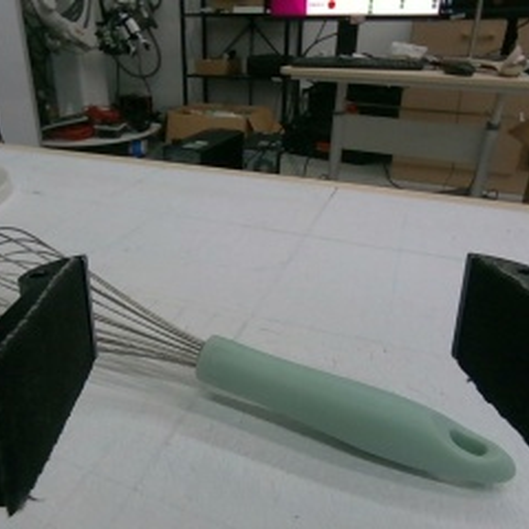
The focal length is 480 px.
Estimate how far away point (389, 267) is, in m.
0.333
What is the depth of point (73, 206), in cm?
44.7
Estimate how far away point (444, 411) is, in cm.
21.3
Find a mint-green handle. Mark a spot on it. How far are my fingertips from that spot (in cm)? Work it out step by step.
Where the fingertips would meet: pixel (262, 291), depth ≈ 11.2 cm
Mint-green handle: pixel (355, 413), depth ≈ 18.4 cm
Forward = object depth - fingertip depth = 18.4 - 11.2 = 7.2 cm
Right of the fingertips ≈ 4.2 cm
Down from the fingertips ≈ 5.1 cm
Distance = √(forward² + right² + down²) = √(7.2² + 4.2² + 5.1²) = 9.8 cm
